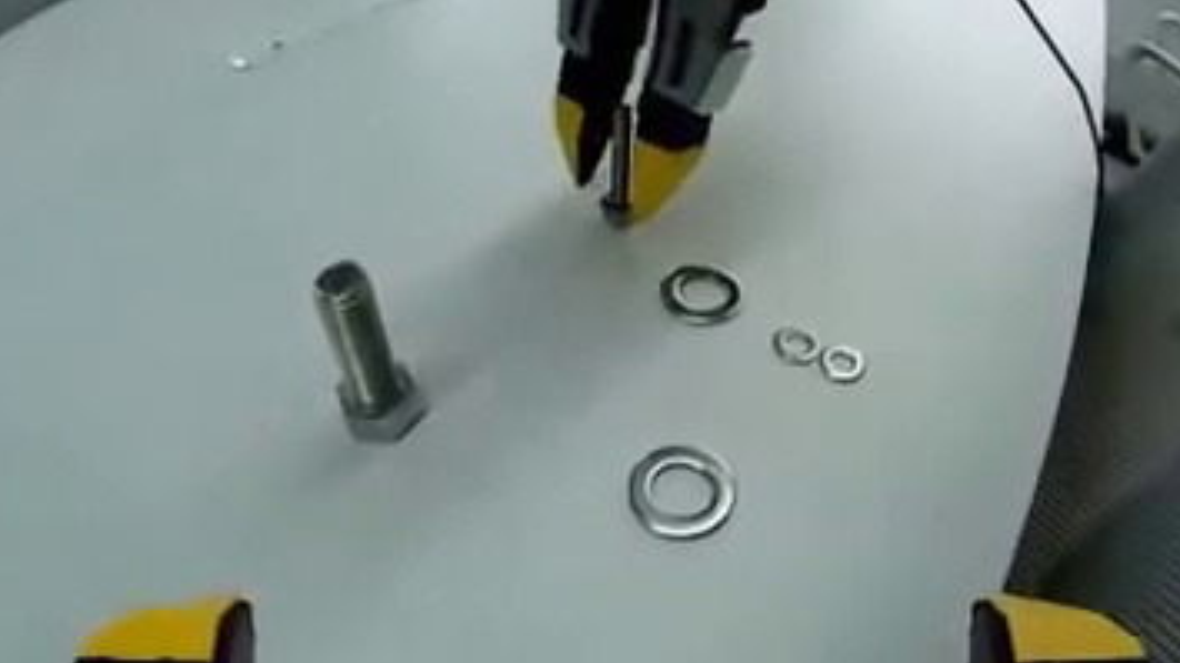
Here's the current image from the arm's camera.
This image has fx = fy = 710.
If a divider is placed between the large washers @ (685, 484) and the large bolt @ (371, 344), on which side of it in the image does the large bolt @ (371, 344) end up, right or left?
left

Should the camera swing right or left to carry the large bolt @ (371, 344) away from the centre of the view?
right

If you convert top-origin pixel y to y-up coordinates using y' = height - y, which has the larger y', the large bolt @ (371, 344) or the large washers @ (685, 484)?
the large bolt

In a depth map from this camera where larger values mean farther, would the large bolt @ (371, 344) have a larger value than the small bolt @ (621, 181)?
no

